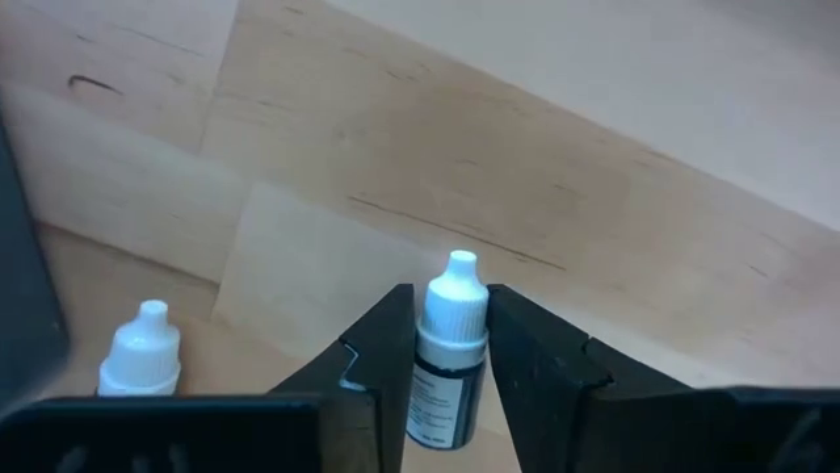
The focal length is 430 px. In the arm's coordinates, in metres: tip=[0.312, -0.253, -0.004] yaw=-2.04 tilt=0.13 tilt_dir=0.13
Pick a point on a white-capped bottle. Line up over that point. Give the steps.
White-capped bottle: at (450, 355)
Spot straight below the gripper: (459, 307)
Offset right in the image ≈ -0.001 m
Offset up in the image ≈ -0.004 m
Image right, in the arm's axes = (cos(yaw), sin(yaw)) = (cos(-2.04), sin(-2.04)) = (-0.452, -0.892)
Image up, in the arm's axes = (-sin(yaw), cos(yaw)) = (0.892, -0.452)
Move = offset right · image right + offset up · image up = -0.001 · (-0.452, -0.892) + (-0.004) · (0.892, -0.452) = (-0.003, 0.003) m
Target = tip + move = (0.312, -0.253) + (-0.003, 0.003) = (0.309, -0.250) m
Distance to move = √((-0.003)² + 0.003²) = 0.004 m
Lined up before moving (within 0.02 m)? 0.004 < 0.02, so yes
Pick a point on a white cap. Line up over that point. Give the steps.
White cap: at (141, 367)
Spot straight below the gripper: (459, 307)
Offset right in the image ≈ -0.078 m
Offset up in the image ≈ -0.013 m
Image right, in the arm's axes = (cos(yaw), sin(yaw)) = (cos(-2.04), sin(-2.04)) = (-0.452, -0.892)
Image up, in the arm's axes = (-sin(yaw), cos(yaw)) = (0.892, -0.452)
Move = offset right · image right + offset up · image up = -0.078 · (-0.452, -0.892) + (-0.013) · (0.892, -0.452) = (0.024, 0.075) m
Target = tip + move = (0.312, -0.253) + (0.024, 0.075) = (0.336, -0.178) m
Distance to move = √(0.024² + 0.075²) = 0.079 m
Lined up before moving (within 0.02 m)? 0.079 ≥ 0.02, so no
